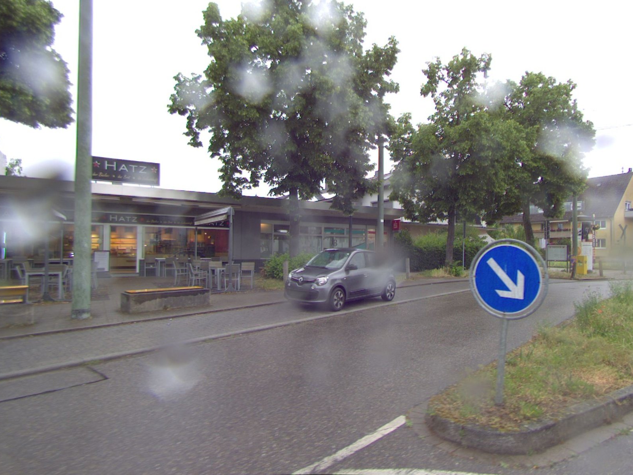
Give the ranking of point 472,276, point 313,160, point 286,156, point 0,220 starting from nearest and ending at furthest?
point 472,276
point 313,160
point 286,156
point 0,220

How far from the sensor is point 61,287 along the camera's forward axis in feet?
41.6

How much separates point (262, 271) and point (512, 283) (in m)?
14.0

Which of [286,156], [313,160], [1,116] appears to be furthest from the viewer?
[286,156]

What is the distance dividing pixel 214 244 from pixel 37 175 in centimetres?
980

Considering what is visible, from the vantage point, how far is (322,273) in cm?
995

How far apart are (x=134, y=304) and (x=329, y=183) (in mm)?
8959

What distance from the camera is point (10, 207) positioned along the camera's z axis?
16198mm

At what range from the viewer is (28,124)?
43.0ft

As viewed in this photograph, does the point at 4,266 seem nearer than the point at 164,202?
Yes

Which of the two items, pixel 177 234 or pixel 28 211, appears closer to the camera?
pixel 28 211

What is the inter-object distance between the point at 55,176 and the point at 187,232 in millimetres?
10176

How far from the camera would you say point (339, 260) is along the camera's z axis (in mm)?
10745

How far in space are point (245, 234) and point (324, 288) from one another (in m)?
12.3

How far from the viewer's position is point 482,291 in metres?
3.55

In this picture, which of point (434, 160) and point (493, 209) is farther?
point (493, 209)

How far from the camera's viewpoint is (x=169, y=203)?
1929 cm

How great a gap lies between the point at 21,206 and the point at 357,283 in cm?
1483

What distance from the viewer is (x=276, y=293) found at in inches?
465

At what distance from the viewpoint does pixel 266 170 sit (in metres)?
16.0

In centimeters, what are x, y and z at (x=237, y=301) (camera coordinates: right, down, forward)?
(-206, 161, 1019)

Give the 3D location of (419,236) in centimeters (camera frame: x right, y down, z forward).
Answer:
(794, -4, 2982)

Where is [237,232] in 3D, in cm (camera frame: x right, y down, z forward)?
(-421, -25, 2087)
